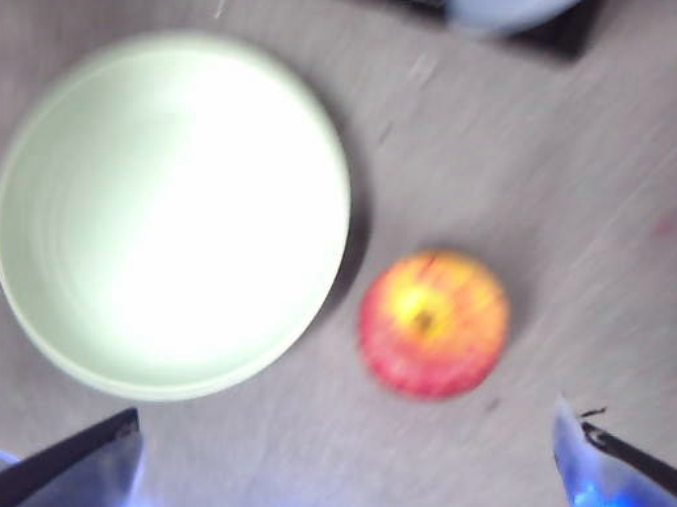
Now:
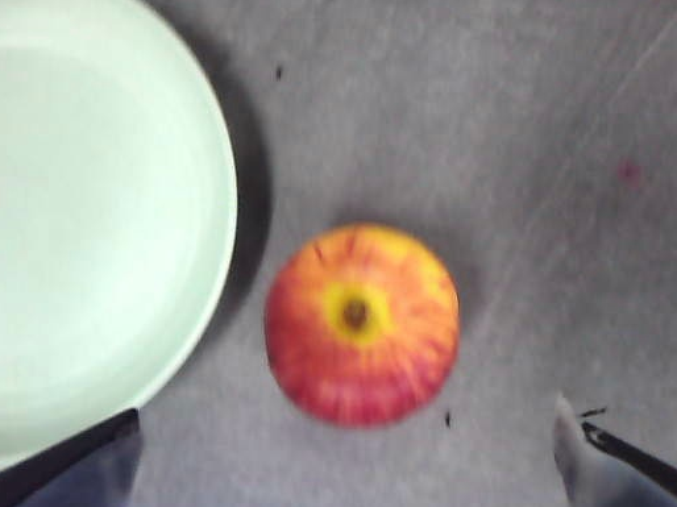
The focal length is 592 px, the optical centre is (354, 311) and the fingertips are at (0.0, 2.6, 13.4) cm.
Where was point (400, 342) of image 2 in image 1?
[455, 342]
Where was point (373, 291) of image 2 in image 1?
[438, 304]
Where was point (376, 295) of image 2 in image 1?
[440, 308]
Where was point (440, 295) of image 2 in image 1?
[489, 312]
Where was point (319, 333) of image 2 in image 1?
[395, 331]
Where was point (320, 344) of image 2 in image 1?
[396, 338]
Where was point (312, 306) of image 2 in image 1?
[393, 310]
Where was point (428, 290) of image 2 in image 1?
[480, 307]
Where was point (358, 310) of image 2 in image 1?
[426, 317]
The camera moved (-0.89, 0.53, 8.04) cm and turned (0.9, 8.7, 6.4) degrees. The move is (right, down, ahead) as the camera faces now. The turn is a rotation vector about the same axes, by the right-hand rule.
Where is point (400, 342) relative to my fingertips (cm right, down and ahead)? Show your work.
Match in image 1: (455, 342)
Lens distortion: small
Corrected for the turn = (455, 342) rotated by (-0.9, -8.7, -6.4) degrees = (368, 344)
Shift in x = 368 - 400 = -32 px
Pixels from centre = 368 - 354 = 14 px
Depth = (focal length × move right - pixels from centre × move ahead) / shift = (592 × (-0.89) - 14 × 8.04) / (-32) = (-526.88 - 112.56) / (-32) = -639.44 / (-32) = 20.0 cm
Right of the camera = (x - centre x) × depth / focal length = (400 - 354) × 20.0 / 592 = 1.6 cm
Down from the camera = (y - centre y) × depth / focal length = (342 - 311) × 20.0 / 592 = 1.0 cm
Offset = (right, down, depth) - fingertips = (1.6, 1.0, 20.0) - (0.0, 2.6, 13.4) = (1.6, -1.6, 6.6) cm
Would closing now pinch that exact spot? no
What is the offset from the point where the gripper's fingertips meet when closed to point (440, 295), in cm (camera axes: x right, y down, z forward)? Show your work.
Match in image 1: (489, 312)
Lens distortion: small
Corrected for the turn = (489, 312) rotated by (-0.9, -8.7, -6.4) degrees = (397, 311)
Shift in x = 397 - 440 = -43 px
Pixels from centre = 397 - 354 = 43 px
Depth = (focal length × move right - pixels from centre × move ahead) / shift = (592 × (-0.89) - 43 × 8.04) / (-43) = (-526.88 - 345.72) / (-43) = -872.6 / (-43) = 20.3 cm
Right of the camera = (x - centre x) × depth / focal length = (440 - 354) × 20.3 / 592 = 2.9 cm
Down from the camera = (y - centre y) × depth / focal length = (295 - 311) × 20.3 / 592 = -0.5 cm
Offset = (right, down, depth) - fingertips = (2.9, -0.5, 20.3) - (0.0, 2.6, 13.4) = (2.9, -3.1, 6.9) cm
Would closing now pinch that exact spot? no
